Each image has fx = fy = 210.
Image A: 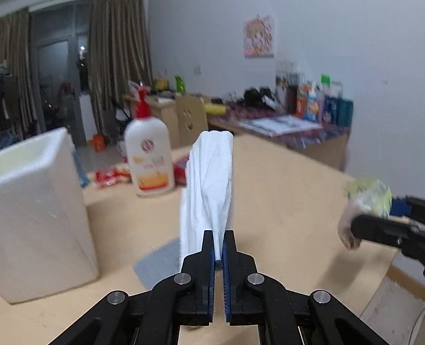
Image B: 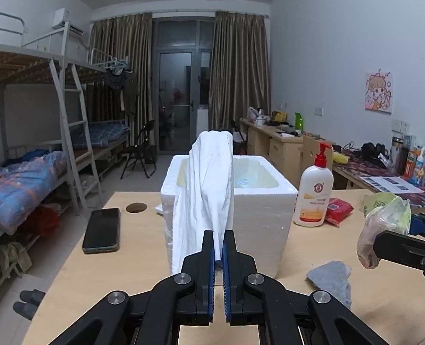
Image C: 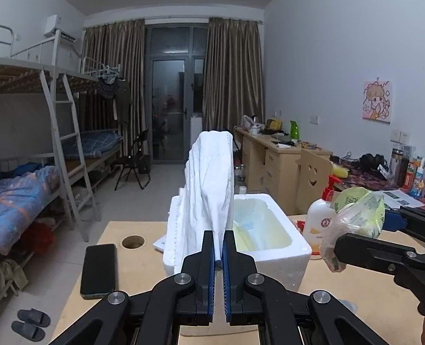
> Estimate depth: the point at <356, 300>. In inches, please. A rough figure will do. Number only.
11
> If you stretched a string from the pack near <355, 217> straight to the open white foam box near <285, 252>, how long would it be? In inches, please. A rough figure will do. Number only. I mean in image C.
5
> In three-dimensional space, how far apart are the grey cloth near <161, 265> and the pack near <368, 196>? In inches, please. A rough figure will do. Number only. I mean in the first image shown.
8
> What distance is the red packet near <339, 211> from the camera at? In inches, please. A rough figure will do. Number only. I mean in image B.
18
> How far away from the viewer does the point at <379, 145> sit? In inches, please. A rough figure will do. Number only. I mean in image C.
46
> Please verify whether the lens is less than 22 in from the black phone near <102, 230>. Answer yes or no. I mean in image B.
yes
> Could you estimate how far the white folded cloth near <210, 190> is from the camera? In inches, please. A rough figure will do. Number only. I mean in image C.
5
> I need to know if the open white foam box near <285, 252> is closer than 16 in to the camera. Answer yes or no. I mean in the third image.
yes
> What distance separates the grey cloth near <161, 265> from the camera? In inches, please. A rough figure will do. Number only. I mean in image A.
8
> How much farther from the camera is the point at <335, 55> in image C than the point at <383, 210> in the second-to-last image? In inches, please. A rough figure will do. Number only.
56
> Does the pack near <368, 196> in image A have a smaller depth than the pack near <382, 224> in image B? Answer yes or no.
no
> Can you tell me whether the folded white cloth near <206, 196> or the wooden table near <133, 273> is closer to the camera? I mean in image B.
folded white cloth
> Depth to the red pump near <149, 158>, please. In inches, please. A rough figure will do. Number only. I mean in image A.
14
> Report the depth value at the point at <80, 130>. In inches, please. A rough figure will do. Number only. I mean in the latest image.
132
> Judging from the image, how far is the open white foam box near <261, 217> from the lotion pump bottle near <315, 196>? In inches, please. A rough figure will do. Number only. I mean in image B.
9
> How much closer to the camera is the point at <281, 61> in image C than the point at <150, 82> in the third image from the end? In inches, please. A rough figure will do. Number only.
22
